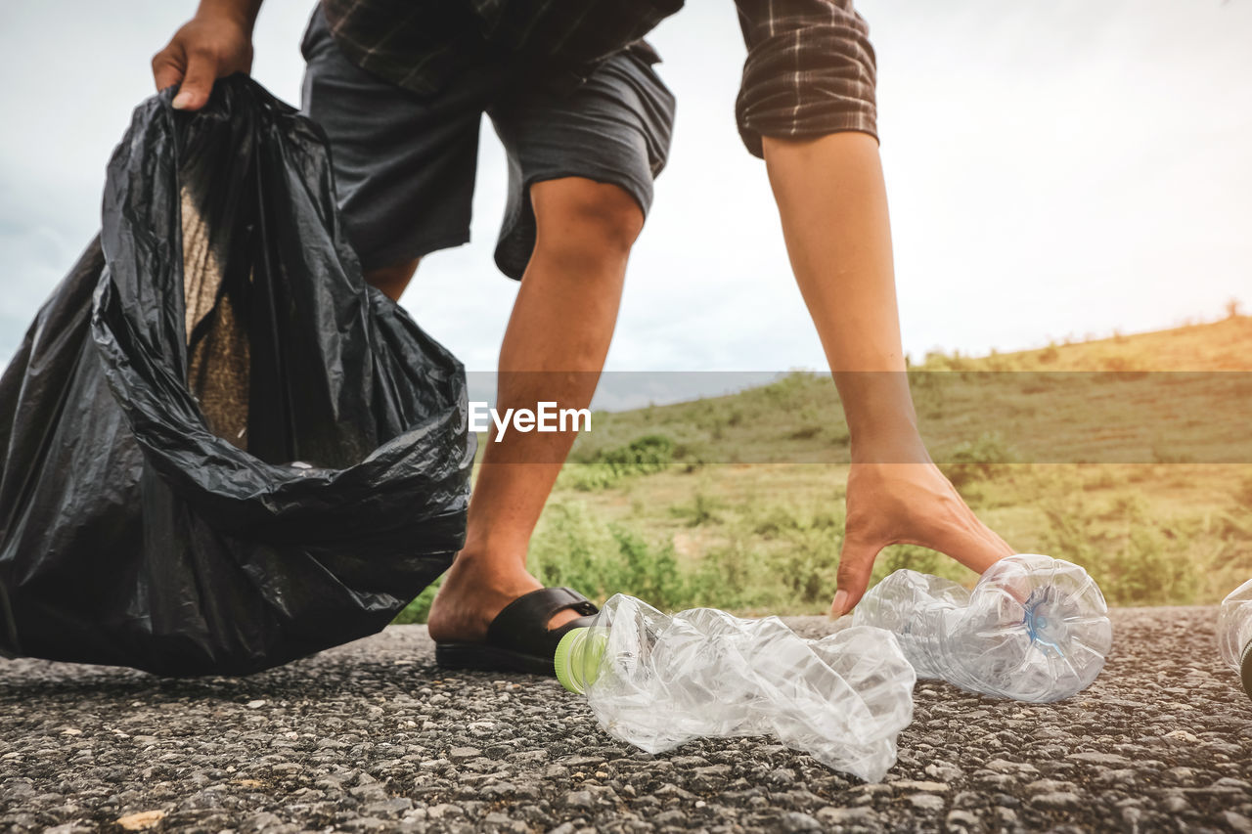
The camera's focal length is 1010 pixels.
What's the actual width across the crushed clear plastic bottle at pixel column 741, row 683 (mm)? No need to be exact.
approximately 63 millimeters
i need the depth for the crushed clear plastic bottle at pixel column 741, row 683
Use mm. No need to be exact.
approximately 554 millimeters
How much distance separates the camera from the black flip flop sandal at pixel column 519, row 635 (mm)? No need to be exact.
approximately 804 millimeters
Can u tell how long the crushed clear plastic bottle at pixel column 741, row 683 is
Use mm. No need to be exact.
approximately 200 millimeters
